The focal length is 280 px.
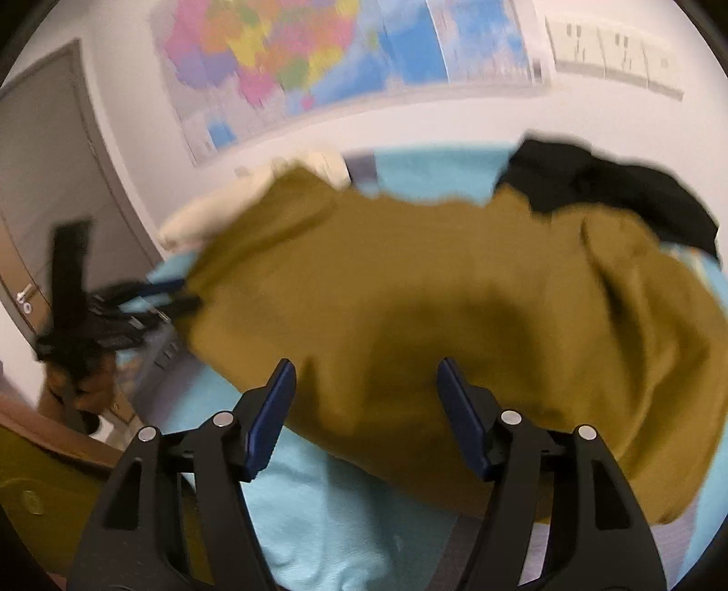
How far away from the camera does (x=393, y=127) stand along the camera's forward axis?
1.438 feet

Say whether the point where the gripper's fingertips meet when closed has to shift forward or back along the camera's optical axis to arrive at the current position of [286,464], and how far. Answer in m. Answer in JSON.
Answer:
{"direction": "forward", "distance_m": 0.028}

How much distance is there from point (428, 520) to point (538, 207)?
31.9 cm

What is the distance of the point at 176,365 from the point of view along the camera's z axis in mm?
265

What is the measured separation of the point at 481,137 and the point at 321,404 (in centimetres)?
45.5

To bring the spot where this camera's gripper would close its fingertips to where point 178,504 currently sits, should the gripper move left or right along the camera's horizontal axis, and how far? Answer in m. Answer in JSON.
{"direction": "left", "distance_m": 0.052}

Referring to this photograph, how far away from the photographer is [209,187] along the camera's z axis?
0.782 m

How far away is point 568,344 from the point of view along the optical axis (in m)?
0.111

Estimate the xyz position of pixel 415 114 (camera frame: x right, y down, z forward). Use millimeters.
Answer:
(92, -313, 403)

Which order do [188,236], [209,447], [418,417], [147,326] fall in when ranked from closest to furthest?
[209,447] < [418,417] < [147,326] < [188,236]

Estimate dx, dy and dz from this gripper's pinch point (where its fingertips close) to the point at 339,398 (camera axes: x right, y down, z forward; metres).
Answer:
(-0.013, 0.018, 0.012)

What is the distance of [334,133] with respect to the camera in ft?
1.622

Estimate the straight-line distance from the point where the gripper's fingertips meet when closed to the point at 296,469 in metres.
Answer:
0.091

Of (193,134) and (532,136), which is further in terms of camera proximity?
(193,134)

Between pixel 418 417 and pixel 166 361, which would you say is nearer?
pixel 418 417

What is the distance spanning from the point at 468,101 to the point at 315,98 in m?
0.293

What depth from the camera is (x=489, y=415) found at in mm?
75

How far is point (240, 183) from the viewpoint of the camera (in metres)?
0.454

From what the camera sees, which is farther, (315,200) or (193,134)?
(193,134)

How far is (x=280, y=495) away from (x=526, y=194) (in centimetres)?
38.5

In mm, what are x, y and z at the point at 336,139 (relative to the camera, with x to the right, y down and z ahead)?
(-50, -316, 503)

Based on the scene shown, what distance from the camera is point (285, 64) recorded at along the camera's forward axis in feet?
1.343

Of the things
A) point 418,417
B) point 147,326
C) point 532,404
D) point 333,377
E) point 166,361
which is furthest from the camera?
point 166,361

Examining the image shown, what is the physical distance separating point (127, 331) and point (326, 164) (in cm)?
46.5

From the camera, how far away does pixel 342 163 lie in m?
0.524

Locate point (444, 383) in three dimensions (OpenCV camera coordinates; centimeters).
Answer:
(3.3, 3.4, 10.4)

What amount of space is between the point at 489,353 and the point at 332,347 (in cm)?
9.0
